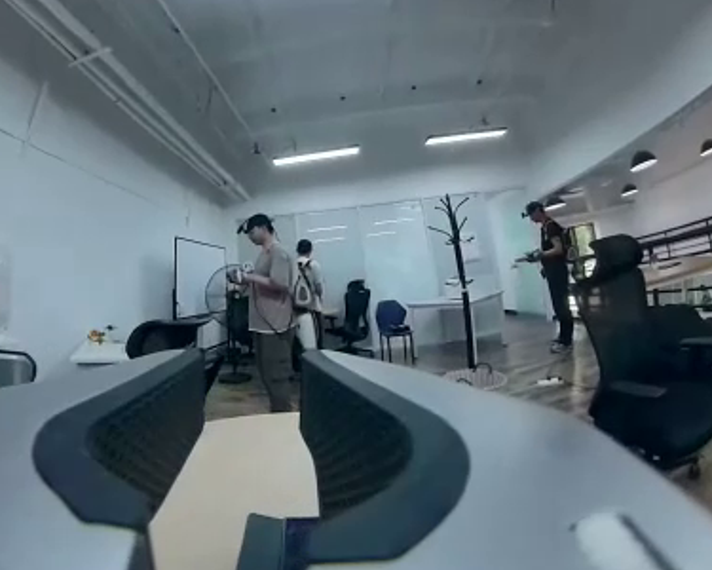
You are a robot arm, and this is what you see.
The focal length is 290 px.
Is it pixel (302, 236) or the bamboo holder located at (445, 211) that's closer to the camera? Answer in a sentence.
I don't see the bamboo holder anywhere in the frame.
Estimate depth: the pale table located at (238, 472). [metres] Answer in a sentence.
The depth is 0.57 meters.
